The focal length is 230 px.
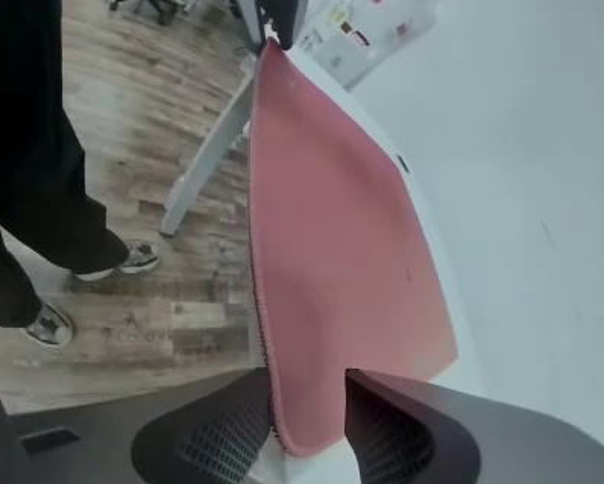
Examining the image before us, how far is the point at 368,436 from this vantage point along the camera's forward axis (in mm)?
77

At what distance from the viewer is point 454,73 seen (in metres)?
0.721

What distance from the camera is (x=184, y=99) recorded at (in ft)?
3.819

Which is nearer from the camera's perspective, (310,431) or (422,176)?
(310,431)

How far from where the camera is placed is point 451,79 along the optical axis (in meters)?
0.731

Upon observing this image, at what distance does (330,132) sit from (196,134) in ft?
3.697

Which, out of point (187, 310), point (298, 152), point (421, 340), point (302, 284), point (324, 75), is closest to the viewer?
point (302, 284)

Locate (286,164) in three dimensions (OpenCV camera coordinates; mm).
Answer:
(-13, -63, 184)

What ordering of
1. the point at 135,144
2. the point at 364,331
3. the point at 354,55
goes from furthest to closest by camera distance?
the point at 354,55 → the point at 135,144 → the point at 364,331

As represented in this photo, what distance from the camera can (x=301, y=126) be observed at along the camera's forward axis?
0.770ft

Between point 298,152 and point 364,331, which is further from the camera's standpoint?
point 298,152

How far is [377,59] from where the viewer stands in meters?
1.021

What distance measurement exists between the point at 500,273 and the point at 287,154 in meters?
0.725

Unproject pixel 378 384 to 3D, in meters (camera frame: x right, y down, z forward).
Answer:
(0.031, 0.058, 0.080)

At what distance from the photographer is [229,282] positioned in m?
0.929

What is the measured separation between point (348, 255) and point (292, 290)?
0.077 m

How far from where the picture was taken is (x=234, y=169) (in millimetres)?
1226

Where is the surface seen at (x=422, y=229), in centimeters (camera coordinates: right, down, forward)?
(25.0, -2.7, 44.1)

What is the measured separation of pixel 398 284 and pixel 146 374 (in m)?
0.766

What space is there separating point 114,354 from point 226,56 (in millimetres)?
2295

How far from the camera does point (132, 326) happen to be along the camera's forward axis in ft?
2.005

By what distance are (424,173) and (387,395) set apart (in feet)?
2.929
